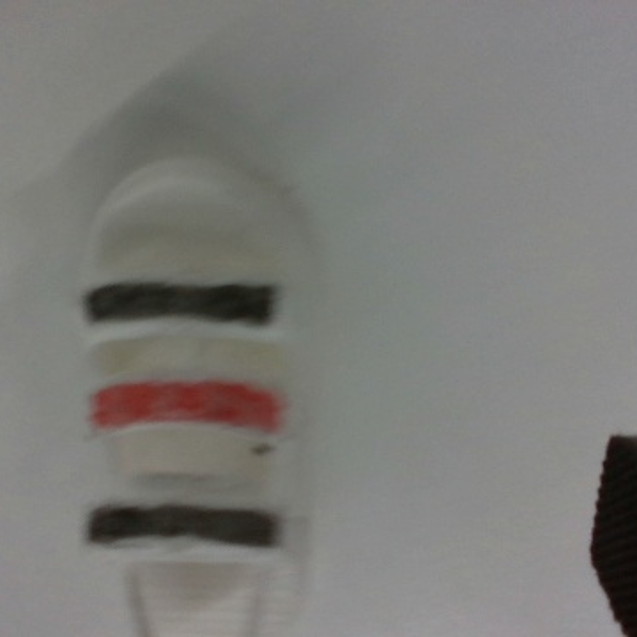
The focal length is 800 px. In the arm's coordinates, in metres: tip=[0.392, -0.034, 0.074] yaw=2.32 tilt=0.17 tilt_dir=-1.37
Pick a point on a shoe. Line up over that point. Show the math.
Shoe: pixel (184, 407)
Where the gripper would land: (336, 351)
Offset right in the image ≈ -0.028 m
Offset up in the image ≈ 0.000 m
Image right, in the arm's axes = (cos(yaw), sin(yaw)) = (cos(2.32), sin(2.32)) = (-0.681, 0.732)
Image up, in the arm's axes = (-sin(yaw), cos(yaw)) = (-0.732, -0.681)
Move = offset right × image right + offset up × image up = -0.028 × (-0.681, 0.732) + 0.000 × (-0.732, -0.681) = (0.019, -0.020) m
Goal = tip + move = (0.392, -0.034) + (0.019, -0.020) = (0.411, -0.054) m
Distance to move = √(0.019² + (-0.020)²) = 0.028 m
Lined up before the move (within 0.02 m)? 0.028 ≥ 0.02, so no
